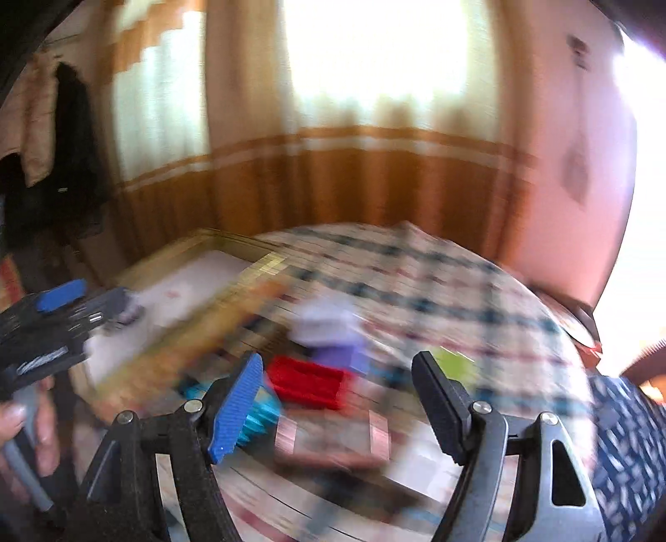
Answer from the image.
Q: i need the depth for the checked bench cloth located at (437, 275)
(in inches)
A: 12.7 in
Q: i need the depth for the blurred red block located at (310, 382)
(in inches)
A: 7.3 in
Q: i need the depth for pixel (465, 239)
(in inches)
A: 24.3 in
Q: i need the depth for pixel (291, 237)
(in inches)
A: 17.2 in
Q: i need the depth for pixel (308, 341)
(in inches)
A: 8.2 in
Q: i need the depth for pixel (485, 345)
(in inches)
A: 8.6 in
